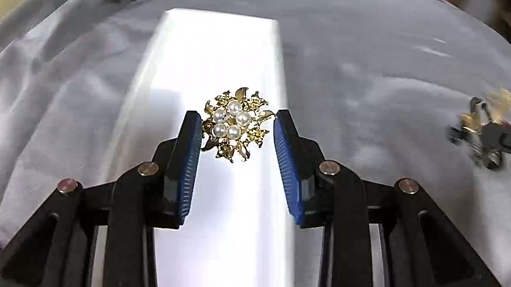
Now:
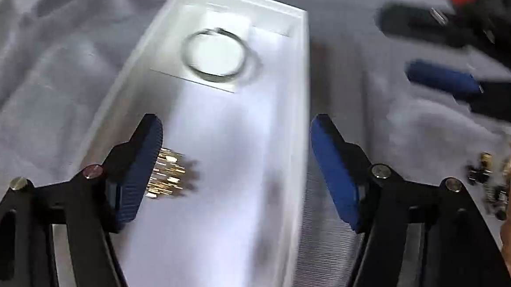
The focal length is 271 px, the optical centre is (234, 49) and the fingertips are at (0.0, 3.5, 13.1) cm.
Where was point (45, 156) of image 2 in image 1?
[73, 172]
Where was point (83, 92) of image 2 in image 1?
[98, 115]
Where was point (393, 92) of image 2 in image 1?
[363, 76]
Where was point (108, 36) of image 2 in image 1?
[110, 68]
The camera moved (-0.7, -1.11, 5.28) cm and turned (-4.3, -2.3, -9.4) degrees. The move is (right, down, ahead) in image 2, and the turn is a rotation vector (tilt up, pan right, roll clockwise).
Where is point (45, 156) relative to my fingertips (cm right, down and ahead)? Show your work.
Match in image 1: (73, 172)
Lens distortion: too large to triangulate
Depth ≈ 16.5 cm
Right of the camera ≈ -15.1 cm
Down from the camera ≈ 8.5 cm
From the fingertips = (right, down, depth) − fingertips = (-15.1, 8.5, 16.5) − (0.0, 3.5, 13.1) = (-15.1, 5.0, 3.4) cm
If I closed now, would that point be between the fingertips? no
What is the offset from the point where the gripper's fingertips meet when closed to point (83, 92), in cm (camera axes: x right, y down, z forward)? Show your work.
Match in image 1: (98, 115)
Lens distortion: noticeable, but triangulation still works here
With the camera's turn undone = (98, 115) rotated by (4.3, 2.3, 9.4) degrees = (106, 71)
Shift in x = 106 − 83 = 23 px
Pixels from centre = 106 − 234 = -128 px
Depth = (focal length × move right − pixels from centre × move ahead) / shift = (271 × (-0.7) − (-128) × 5.28) / 23 = (-189.7 − (-675.84)) / 23 = 486.14 / 23 = 21.1 cm
Right of the camera ≈ -13.3 cm
Down from the camera ≈ 3.8 cm
From the fingertips = (right, down, depth) − fingertips = (-13.3, 3.8, 21.1) − (0.0, 3.5, 13.1) = (-13.3, 0.3, 8.0) cm
If I closed now, would that point be between the fingertips? no
